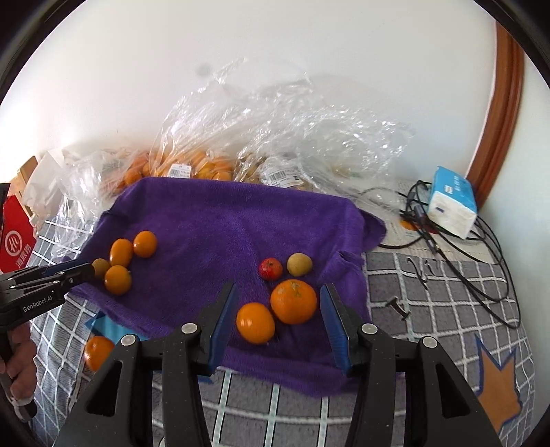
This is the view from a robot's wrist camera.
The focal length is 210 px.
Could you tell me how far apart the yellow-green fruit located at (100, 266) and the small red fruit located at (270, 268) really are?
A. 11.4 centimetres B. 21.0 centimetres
B
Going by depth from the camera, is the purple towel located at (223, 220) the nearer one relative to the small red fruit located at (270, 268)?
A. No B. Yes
A
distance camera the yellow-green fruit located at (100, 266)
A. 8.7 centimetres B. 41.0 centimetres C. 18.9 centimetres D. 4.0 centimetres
C
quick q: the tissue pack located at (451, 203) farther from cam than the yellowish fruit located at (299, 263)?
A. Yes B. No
A
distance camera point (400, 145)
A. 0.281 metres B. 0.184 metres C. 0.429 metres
A
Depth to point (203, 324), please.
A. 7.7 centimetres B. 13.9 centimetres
A
